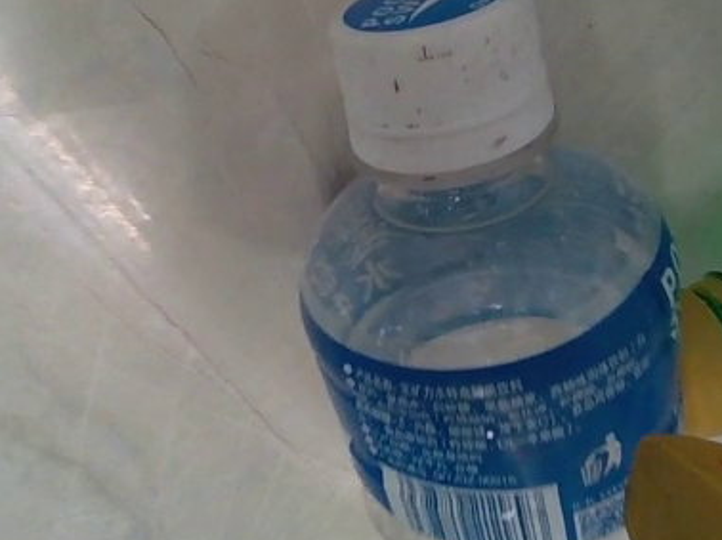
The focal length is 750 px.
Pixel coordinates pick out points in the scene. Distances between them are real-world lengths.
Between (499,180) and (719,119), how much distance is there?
3.13 inches

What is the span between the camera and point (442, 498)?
125 millimetres

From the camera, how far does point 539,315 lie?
0.354ft

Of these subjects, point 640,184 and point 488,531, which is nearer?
point 488,531

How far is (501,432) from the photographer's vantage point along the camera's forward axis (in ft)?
0.37

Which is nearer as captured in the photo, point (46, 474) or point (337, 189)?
point (337, 189)

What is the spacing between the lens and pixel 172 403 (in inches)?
7.08

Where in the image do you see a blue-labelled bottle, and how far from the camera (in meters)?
(497,369), 0.107 meters

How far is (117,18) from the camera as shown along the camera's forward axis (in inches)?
5.03

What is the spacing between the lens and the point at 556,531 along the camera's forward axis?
0.411ft

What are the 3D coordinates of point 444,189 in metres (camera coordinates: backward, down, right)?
(-0.109, -0.012, 0.012)

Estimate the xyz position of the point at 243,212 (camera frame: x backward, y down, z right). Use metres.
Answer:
(-0.155, -0.012, -0.025)

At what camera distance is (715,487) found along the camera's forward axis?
0.08 m

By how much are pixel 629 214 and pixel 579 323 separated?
0.89 inches

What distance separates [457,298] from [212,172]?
6.2cm

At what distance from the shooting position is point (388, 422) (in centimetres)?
12.0

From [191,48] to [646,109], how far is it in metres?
0.10

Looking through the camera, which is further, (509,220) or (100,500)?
(100,500)
